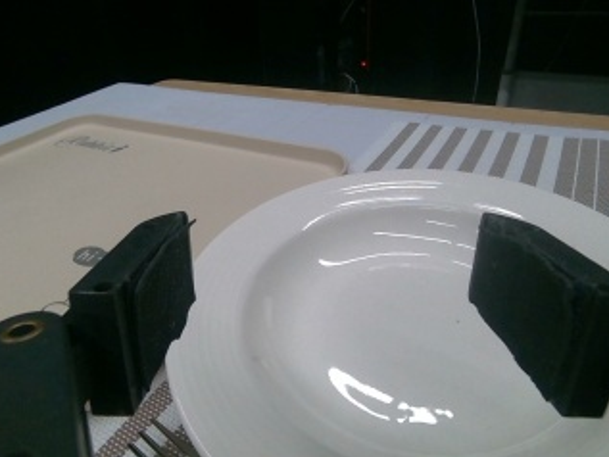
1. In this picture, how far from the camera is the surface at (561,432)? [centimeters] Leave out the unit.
14.0
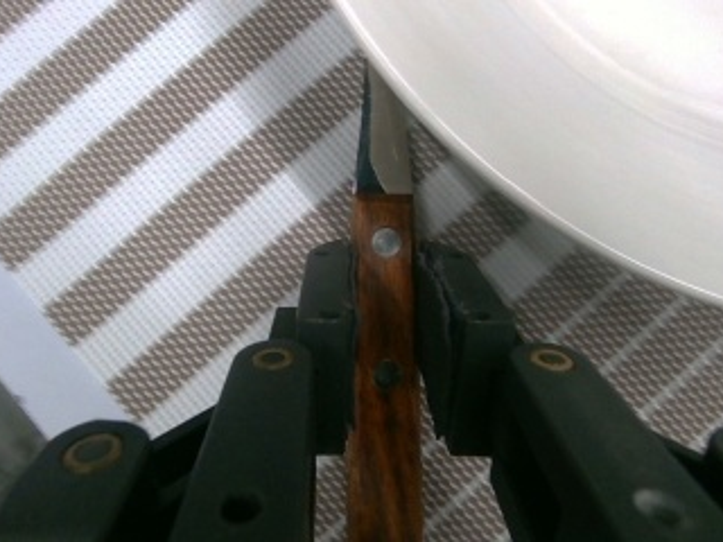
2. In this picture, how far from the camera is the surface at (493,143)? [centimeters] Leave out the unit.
7.9
